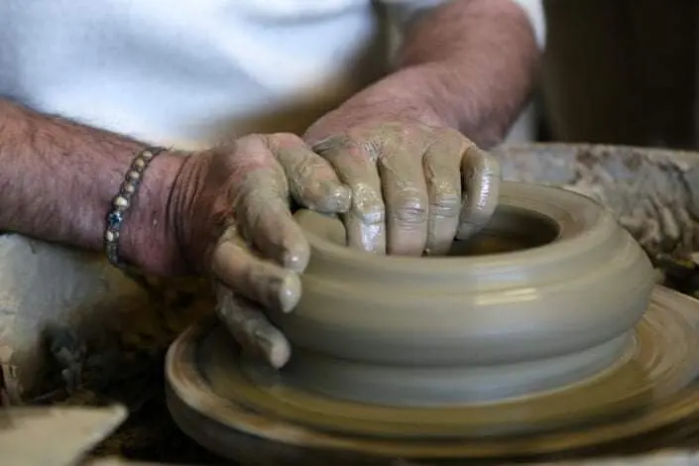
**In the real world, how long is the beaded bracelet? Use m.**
About 0.08 m.

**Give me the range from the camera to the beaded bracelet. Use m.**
1.22 m or so.

